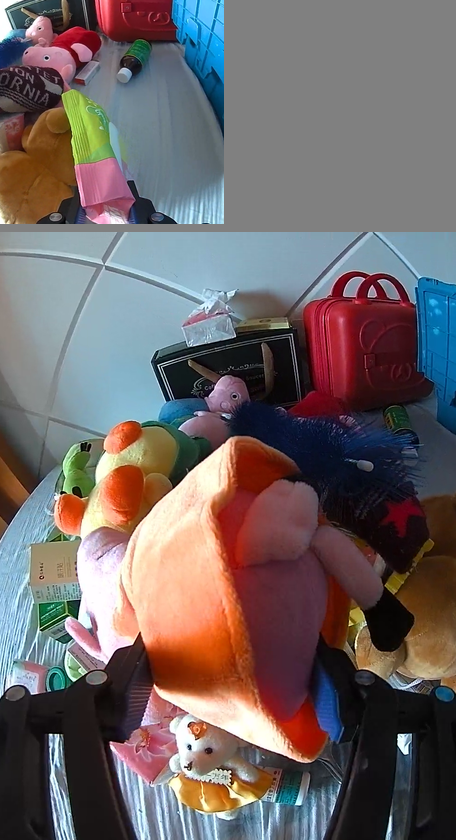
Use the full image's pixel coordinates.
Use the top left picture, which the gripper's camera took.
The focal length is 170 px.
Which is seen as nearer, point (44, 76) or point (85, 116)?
point (85, 116)

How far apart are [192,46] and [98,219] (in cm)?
37.3

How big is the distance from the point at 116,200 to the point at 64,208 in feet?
0.098

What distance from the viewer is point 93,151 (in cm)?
10.1

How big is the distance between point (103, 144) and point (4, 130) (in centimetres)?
14.7

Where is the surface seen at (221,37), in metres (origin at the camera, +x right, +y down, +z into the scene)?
(0.156, -0.116, 0.186)

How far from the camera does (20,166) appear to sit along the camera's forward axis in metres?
0.155

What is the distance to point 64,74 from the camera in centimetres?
30.2

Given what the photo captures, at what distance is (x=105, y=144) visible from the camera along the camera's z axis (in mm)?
105

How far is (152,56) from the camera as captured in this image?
414 mm

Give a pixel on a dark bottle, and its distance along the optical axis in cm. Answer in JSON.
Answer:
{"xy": [135, 59], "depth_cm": 35.1}

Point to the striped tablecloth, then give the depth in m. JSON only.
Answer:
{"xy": [164, 133], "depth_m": 0.280}

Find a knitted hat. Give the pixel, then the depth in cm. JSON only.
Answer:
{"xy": [1, 98], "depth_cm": 16.3}

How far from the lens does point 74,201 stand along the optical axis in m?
0.085

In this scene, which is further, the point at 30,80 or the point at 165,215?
the point at 30,80

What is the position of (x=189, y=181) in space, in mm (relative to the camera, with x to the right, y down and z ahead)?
(124, 105, 226)

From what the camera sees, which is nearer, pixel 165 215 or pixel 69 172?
pixel 165 215

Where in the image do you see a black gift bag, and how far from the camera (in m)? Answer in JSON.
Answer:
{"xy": [55, 11], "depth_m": 0.448}

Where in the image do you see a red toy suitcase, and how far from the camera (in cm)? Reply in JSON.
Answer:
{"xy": [134, 2], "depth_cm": 35.2}

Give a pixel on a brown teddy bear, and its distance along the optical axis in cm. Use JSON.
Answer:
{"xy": [28, 173], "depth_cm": 15.3}

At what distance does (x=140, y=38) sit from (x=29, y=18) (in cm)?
37.7

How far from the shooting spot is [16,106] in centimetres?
18.0

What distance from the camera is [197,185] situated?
221 mm
